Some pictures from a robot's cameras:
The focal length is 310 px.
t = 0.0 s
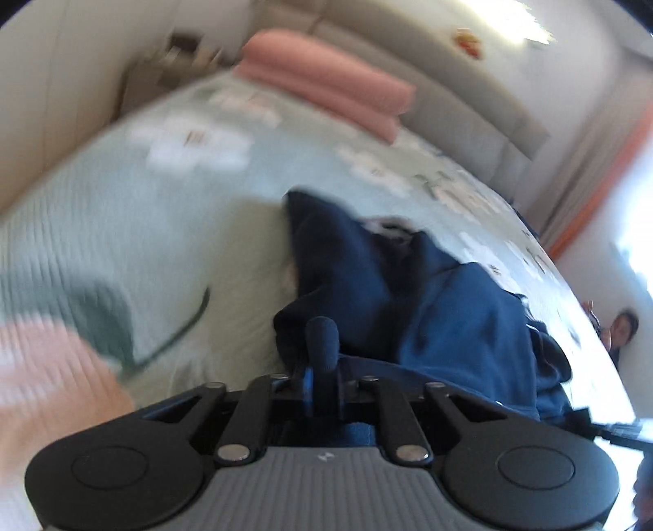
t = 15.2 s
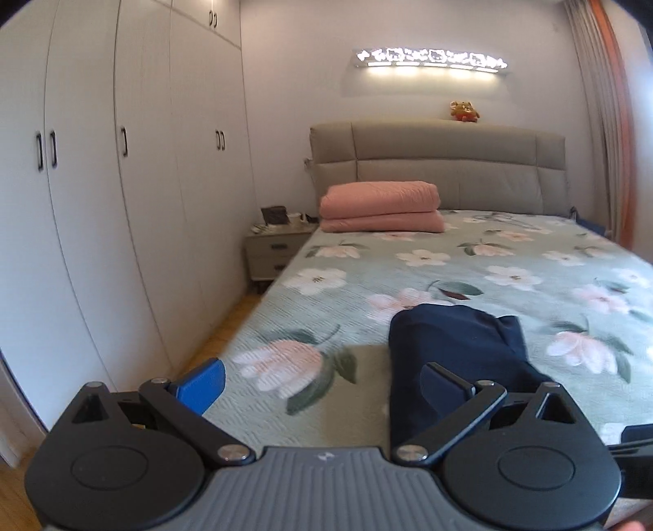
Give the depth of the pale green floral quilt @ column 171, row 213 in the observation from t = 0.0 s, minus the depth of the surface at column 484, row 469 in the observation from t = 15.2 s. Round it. 20 cm
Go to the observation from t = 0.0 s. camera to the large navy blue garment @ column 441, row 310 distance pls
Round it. 23 cm
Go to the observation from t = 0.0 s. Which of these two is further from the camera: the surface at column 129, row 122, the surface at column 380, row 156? The surface at column 380, row 156
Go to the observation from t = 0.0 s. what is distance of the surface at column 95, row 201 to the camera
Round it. 21 cm
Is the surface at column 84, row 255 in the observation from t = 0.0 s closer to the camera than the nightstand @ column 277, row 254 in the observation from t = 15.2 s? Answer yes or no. Yes
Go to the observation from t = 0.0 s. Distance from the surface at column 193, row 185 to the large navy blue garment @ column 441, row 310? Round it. 28 cm
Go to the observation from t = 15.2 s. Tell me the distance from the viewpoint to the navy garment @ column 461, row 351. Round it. 42 cm
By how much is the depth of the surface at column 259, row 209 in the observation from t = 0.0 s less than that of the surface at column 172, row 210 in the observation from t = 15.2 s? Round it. 99 cm
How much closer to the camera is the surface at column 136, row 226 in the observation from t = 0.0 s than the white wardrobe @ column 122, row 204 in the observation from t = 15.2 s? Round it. 75 cm
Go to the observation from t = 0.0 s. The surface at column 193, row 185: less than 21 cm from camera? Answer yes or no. No
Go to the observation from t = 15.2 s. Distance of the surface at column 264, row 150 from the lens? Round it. 214 cm
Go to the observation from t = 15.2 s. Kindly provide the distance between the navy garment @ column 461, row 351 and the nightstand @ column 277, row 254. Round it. 174 cm
